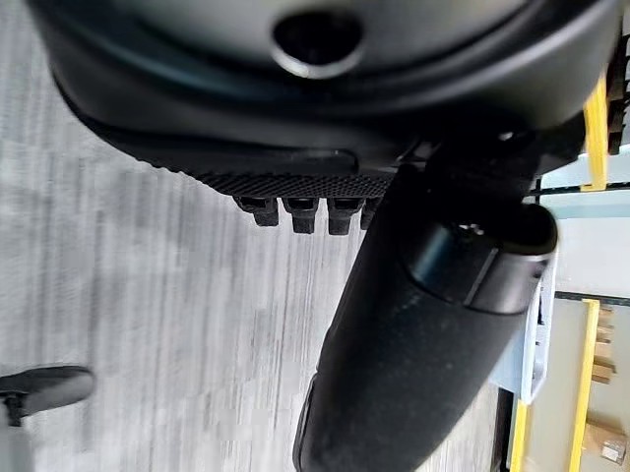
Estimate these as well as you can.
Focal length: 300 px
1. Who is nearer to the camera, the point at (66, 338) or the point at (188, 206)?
the point at (66, 338)
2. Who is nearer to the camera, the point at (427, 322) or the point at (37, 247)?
the point at (427, 322)
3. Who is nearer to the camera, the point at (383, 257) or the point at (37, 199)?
the point at (383, 257)
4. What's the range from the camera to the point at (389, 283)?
approx. 6 centimeters
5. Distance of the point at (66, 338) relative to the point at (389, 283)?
approx. 62 centimeters
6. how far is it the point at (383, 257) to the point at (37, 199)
approx. 60 centimeters
